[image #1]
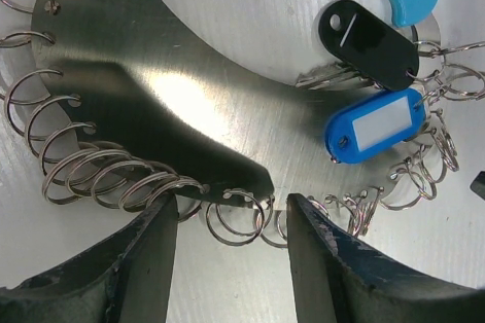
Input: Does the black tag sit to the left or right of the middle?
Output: right
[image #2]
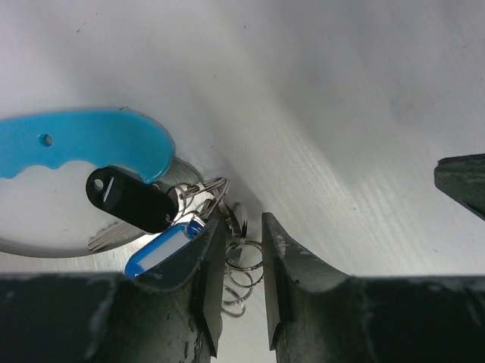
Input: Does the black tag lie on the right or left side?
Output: left
